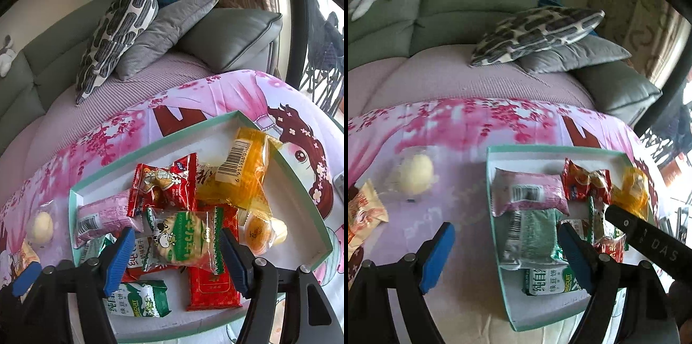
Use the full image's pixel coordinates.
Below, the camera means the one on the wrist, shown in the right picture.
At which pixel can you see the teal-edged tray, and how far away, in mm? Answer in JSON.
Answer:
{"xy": [533, 312], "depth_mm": 137}

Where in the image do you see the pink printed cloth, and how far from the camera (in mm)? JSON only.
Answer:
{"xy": [458, 124], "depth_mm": 262}

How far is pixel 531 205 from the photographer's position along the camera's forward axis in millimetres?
186

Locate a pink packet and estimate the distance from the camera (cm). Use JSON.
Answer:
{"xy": [530, 194], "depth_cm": 18.2}

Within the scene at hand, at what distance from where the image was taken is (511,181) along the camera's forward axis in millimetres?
184

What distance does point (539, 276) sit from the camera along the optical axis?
0.14 metres

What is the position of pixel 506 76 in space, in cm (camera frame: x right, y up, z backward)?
(-3.1, 26.3, -38.9)

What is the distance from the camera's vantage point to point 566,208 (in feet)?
0.65

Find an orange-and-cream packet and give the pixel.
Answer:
[359, 216]

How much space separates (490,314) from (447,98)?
0.39m

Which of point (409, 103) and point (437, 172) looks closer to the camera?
point (437, 172)

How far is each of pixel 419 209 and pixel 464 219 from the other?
0.203 ft

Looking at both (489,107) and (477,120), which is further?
(489,107)

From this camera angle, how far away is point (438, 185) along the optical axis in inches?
7.77

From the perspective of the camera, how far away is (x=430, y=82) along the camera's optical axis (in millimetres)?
325

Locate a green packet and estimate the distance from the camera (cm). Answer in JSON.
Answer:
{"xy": [534, 239], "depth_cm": 14.7}

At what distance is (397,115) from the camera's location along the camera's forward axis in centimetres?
24.7

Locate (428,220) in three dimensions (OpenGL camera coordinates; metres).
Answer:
(-0.111, -0.059, -0.169)

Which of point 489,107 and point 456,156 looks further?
point 489,107

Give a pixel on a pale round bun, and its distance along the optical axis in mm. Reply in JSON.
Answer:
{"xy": [415, 175], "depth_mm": 159}

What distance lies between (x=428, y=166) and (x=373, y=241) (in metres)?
0.13

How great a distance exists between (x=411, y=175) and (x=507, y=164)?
0.13 meters

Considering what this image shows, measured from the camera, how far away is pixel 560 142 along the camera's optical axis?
295 millimetres
